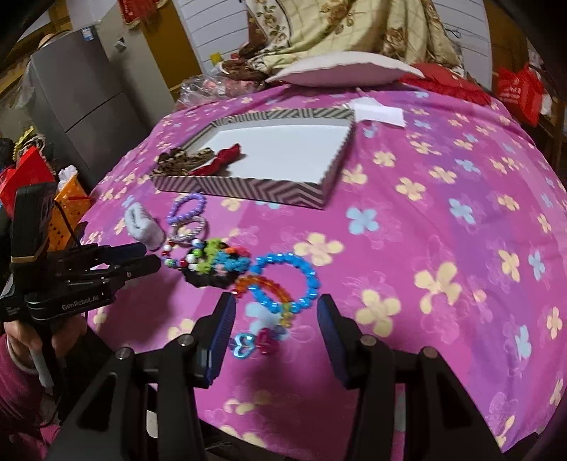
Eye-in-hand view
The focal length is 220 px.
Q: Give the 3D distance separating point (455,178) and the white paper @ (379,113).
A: Roughly 200 millimetres.
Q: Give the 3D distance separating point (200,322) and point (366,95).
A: Roughly 577 millimetres.
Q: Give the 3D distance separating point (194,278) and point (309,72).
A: Roughly 561 millimetres.
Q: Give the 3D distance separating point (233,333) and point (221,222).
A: Roughly 142 millimetres.
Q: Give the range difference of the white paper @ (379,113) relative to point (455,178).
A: The white paper @ (379,113) is farther by 114 millimetres.
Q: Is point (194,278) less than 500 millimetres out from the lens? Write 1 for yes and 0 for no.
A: 1
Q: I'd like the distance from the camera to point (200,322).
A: Roughly 91 millimetres from the viewpoint.
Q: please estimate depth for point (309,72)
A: It's 435 millimetres away.
